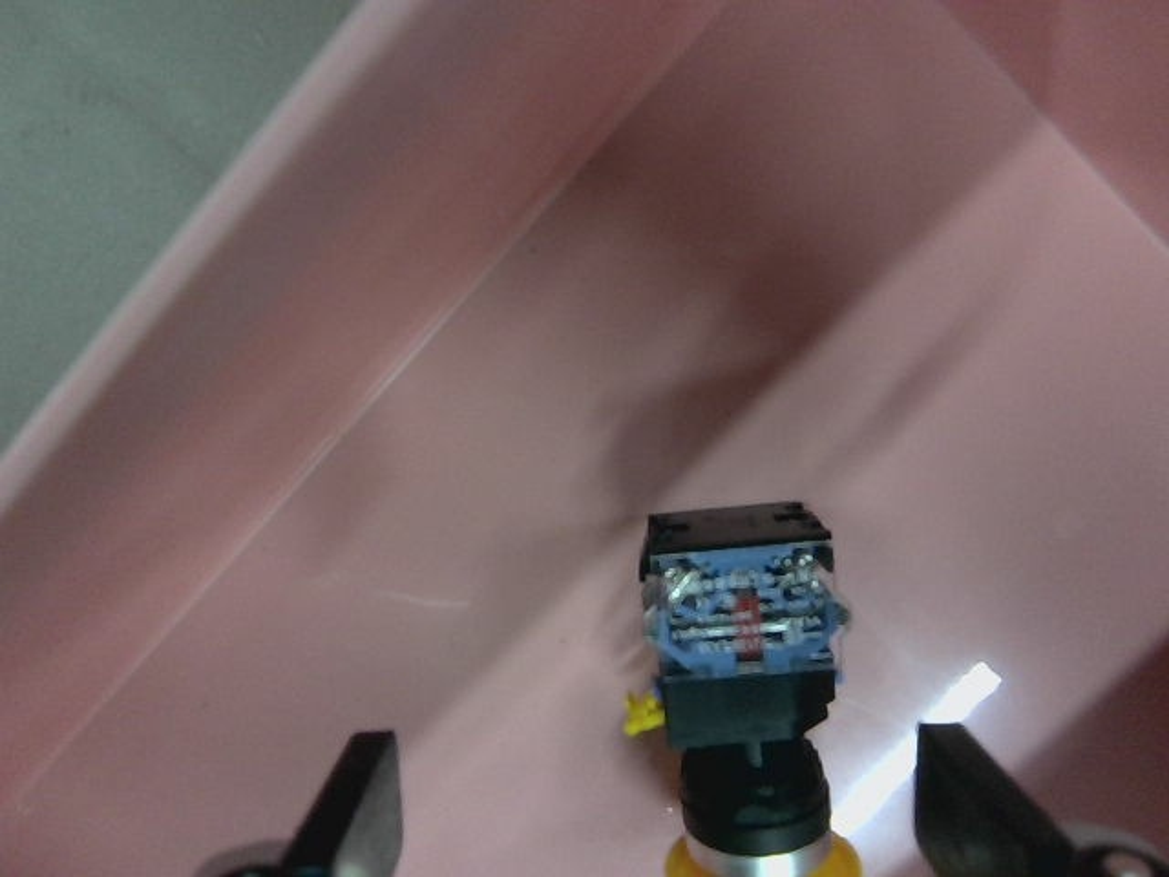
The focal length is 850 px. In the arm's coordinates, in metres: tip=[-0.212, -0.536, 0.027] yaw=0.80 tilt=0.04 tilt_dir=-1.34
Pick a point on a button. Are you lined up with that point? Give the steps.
Button: at (740, 686)
Spot straight below the gripper: (649, 727)
Error right in the picture ≈ 0.016 m
Error up in the picture ≈ 0.014 m
Picture right, in the arm's axes = (cos(yaw), sin(yaw)) = (cos(0.80), sin(0.80)) = (0.697, 0.717)
Picture up, in the arm's axes = (-sin(yaw), cos(yaw)) = (-0.717, 0.697)
Move = error right * picture right + error up * picture up = 0.016 * (0.697, 0.717) + 0.014 * (-0.717, 0.697) = (0.001, 0.021) m
New position = tip + move = (-0.212, -0.536) + (0.001, 0.021) = (-0.211, -0.515) m
Distance to move = sqrt(0.001^2 + 0.021^2) = 0.021 m
Lined up (within 0.02 m)? 0.021 >= 0.02, so no
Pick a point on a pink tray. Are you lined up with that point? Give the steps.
Pink tray: at (368, 274)
Spot straight below the gripper: (649, 727)
Error right in the picture ≈ -0.040 m
Error up in the picture ≈ 0.087 m
Picture right, in the arm's axes = (cos(yaw), sin(yaw)) = (cos(0.80), sin(0.80)) = (0.697, 0.717)
Picture up, in the arm's axes = (-sin(yaw), cos(yaw)) = (-0.717, 0.697)
Move = error right * picture right + error up * picture up = -0.040 * (0.697, 0.717) + 0.087 * (-0.717, 0.697) = (-0.090, 0.032) m
New position = tip + move = (-0.212, -0.536) + (-0.090, 0.032) = (-0.302, -0.504) m
Distance to move = sqrt((-0.090)^2 + 0.032^2) = 0.096 m
Lined up (within 0.02 m)? 0.096 >= 0.02, so no
